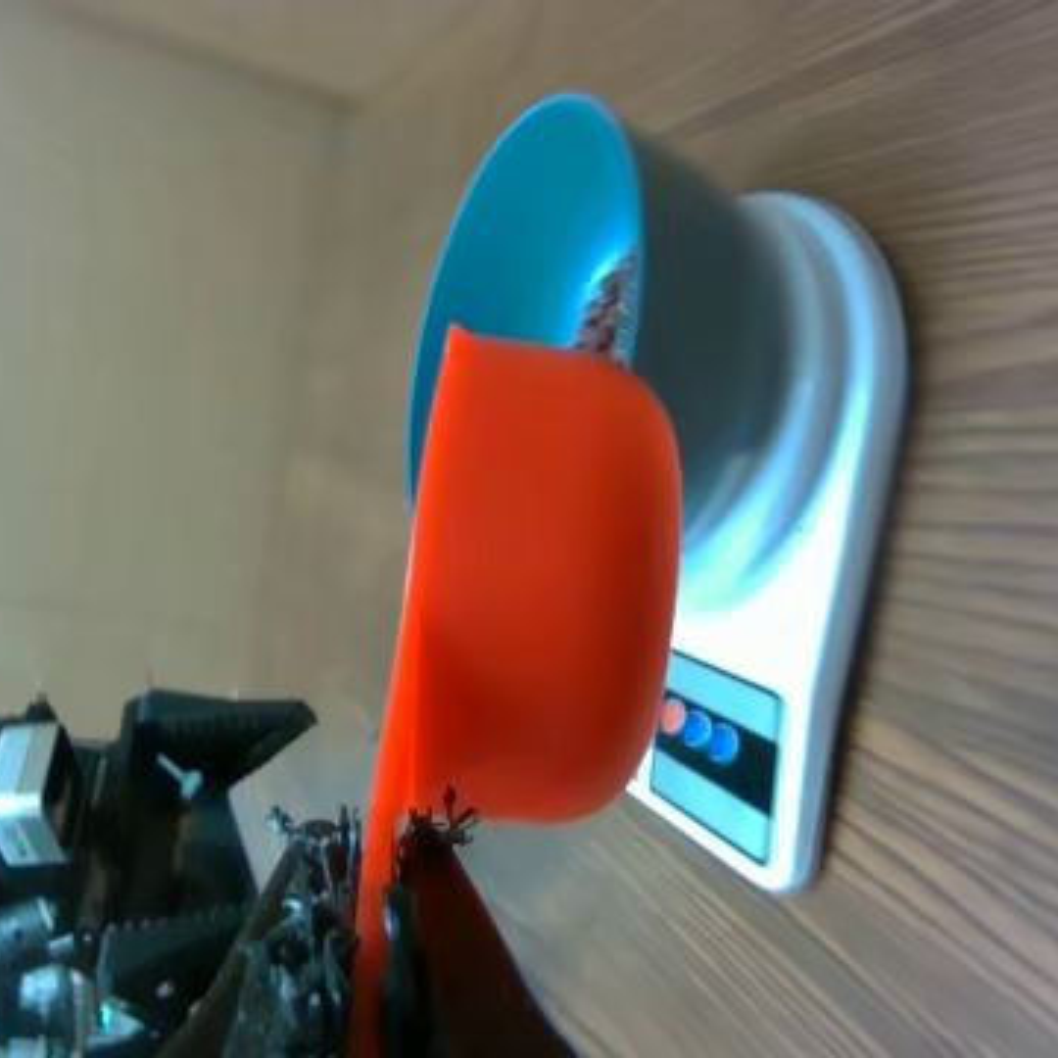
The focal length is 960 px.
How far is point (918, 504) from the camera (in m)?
0.274
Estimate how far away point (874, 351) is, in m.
0.272
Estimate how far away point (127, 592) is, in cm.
106.9
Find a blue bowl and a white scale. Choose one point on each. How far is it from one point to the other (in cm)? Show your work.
Blue bowl: at (589, 195), depth ≈ 34.9 cm
White scale: at (733, 777), depth ≈ 30.5 cm
Difference in the image plane ≈ 20.5 cm
Depth difference = 34.9 − 30.5 = 4.4 cm
Total distance = √(difference in the image plane² + depth difference²) = √(20.5² + 4.4²) = 21.0 cm
